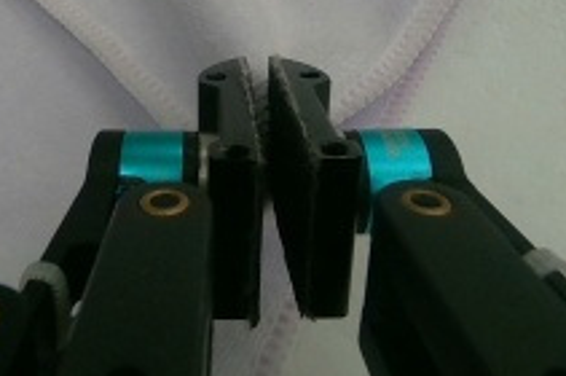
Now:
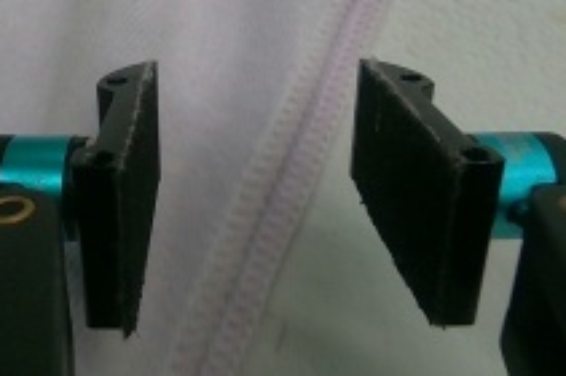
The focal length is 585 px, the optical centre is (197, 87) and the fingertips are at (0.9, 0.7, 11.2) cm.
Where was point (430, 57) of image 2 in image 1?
[515, 27]
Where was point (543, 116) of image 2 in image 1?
out of view
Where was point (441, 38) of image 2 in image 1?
[525, 11]
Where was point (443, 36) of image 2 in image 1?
[528, 9]
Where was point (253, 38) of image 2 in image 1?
[348, 29]
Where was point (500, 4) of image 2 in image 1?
out of view
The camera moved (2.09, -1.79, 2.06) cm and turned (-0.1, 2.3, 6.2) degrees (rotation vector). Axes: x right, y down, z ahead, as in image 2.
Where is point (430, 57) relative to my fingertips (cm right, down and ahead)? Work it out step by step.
Match in image 1: (515, 27)
Lens distortion: small
Without the rotation = (515, 27) rotated by (0.1, -2.3, -6.2) degrees = (477, -5)
Parallax in y = -5 - 57 = -62 px
Pixels from centre = -5 - 87 = -92 px
Depth = (focal length * move down - pixels from centre * move ahead) / parallax = (585 * (-1.79) - (-92) * 2.06) / (-62) = (-1047.15 - (-189.52)) / (-62) = -857.63 / (-62) = 13.8 cm
Right of the camera = (x - centre x) * depth / focal length = (430 - 197) * 13.8 / 585 = 5.5 cm
Down from the camera = (y - centre y) * depth / focal length = (57 - 87) * 13.8 / 585 = -0.7 cm
From the fingertips = (right, down, depth) - fingertips = (5.5, -0.7, 13.8) - (0.9, 0.7, 11.2) = (4.6, -1.4, 2.6) cm
Would closing now pinch that exact spot? no
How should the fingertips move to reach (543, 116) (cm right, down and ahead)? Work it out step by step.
Match in image 1: out of view, so can't triangulate
Depth ~ 12.3 cm
Right of the camera = (x - centre x) * depth / focal length = (543 - 197) * 12.3 / 585 = 7.3 cm
Down from the camera = (y - centre y) * depth / focal length = (116 - 87) * 12.3 / 585 = 0.6 cm
From the fingertips = (right, down, depth) - fingertips = (7.3, 0.6, 12.3) - (0.9, 0.7, 11.2) = (6.4, -0.1, 1.1) cm
Would closing now pinch that exact spot? no
